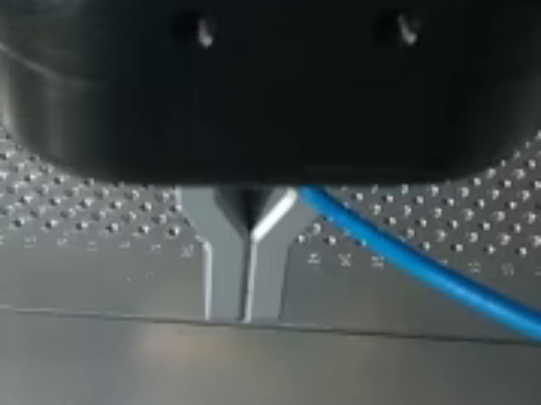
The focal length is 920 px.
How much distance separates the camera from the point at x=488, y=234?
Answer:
0.610 meters
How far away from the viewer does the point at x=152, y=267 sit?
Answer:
0.562 meters
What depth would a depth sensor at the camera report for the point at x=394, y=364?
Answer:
0.532 meters
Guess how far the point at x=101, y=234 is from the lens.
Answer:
0.578 meters
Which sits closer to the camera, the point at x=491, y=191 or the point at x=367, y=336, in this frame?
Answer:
the point at x=367, y=336
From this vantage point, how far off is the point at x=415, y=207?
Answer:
0.620 meters
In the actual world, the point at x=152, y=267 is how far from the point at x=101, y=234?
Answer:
0.043 meters
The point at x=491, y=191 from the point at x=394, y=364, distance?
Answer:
0.163 meters
